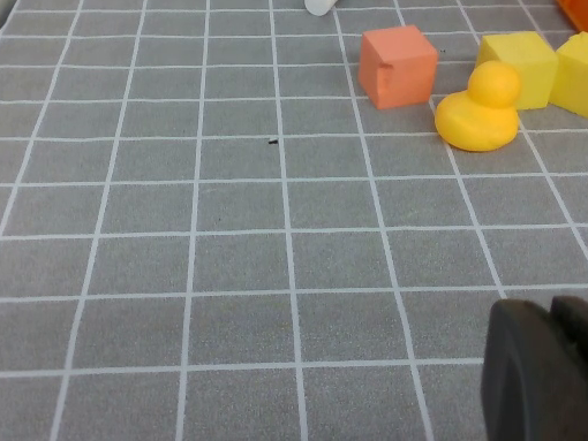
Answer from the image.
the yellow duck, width 1.7 inches
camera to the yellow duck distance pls 15.8 inches
